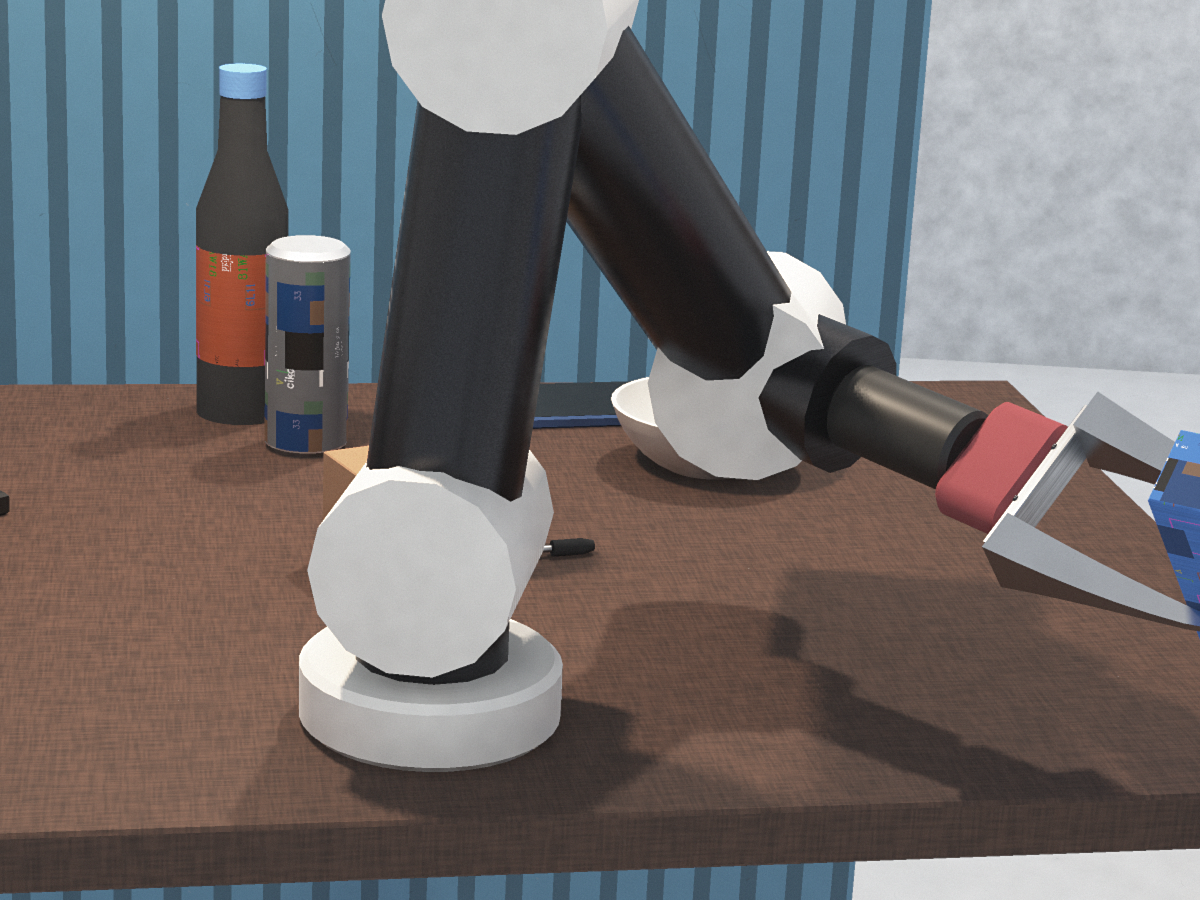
- Could you estimate how far the plug at column 569, row 547 is from the camera?
(A) 1.5 m
(B) 1.0 m
(C) 2.3 m
- (A) 1.5 m
- Which of these is closer to the viewer: the bottle at column 236, row 254 or the point at column 1118, row 344?
(A) the bottle at column 236, row 254
(B) the point at column 1118, row 344
- (A) the bottle at column 236, row 254
- From this vantage point, how far off is the can at column 307, row 345?
(A) 5.4 m
(B) 3.0 m
(C) 1.6 m
- (C) 1.6 m
